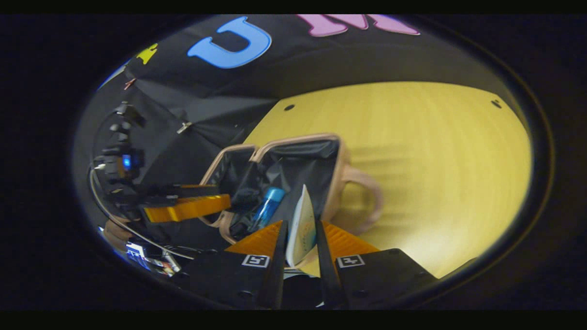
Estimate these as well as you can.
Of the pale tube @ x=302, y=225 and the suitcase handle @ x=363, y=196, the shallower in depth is the pale tube.
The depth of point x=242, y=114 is 66.6 cm.
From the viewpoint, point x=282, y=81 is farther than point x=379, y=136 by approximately 25.3 cm.
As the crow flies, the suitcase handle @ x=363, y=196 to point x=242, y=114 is 67.5 cm.
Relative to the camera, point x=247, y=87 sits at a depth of 54.5 cm.
